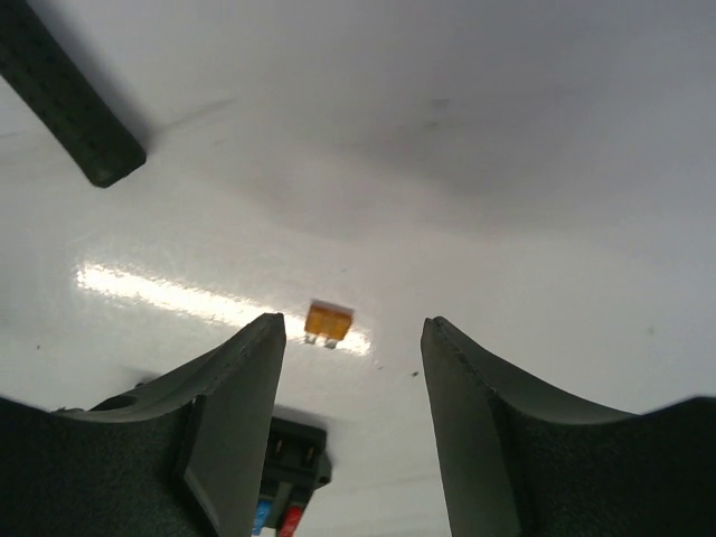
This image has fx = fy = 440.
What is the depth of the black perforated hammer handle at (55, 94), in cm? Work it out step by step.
Real size ≈ 1.9 cm
Endpoints: (35, 111), (81, 74)
Size in the image = sqrt((81 - 35)^2 + (111 - 74)^2) = 59 px
Distance from the camera = focal length * real size / size in the image = 440 * 1.9 / 59 = 14.2 cm
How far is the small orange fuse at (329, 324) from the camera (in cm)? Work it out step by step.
Real size ≈ 1.9 cm
Endpoints: (307, 320), (348, 329)
Size in the image = sqrt((348 - 307)^2 + (329 - 320)^2) = 42 px
Distance from the camera = focal length * real size / size in the image = 440 * 1.9 / 42 = 19.9 cm
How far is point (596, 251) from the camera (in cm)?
18.0
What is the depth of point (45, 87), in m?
0.134
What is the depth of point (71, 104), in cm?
13.7
